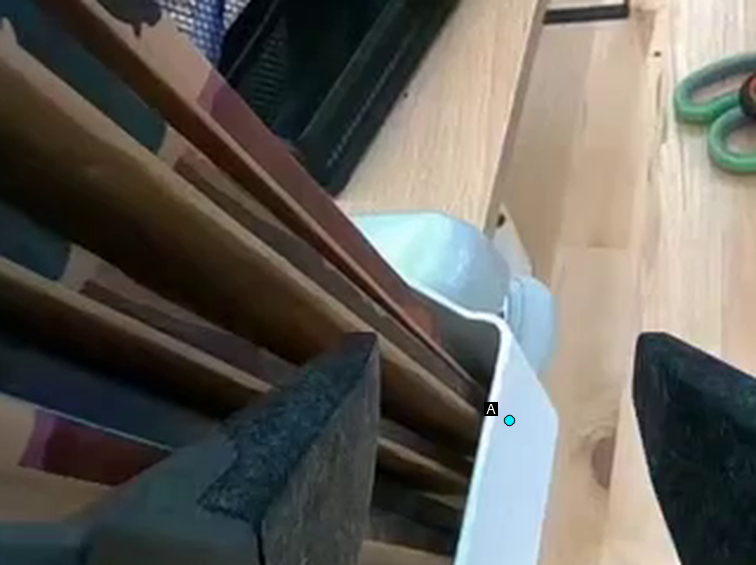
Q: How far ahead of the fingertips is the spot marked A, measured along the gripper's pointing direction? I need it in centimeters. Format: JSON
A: {"value_cm": 5.1}
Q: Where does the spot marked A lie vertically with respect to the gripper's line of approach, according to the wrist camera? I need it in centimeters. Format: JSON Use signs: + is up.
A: {"up_cm": -4.2}
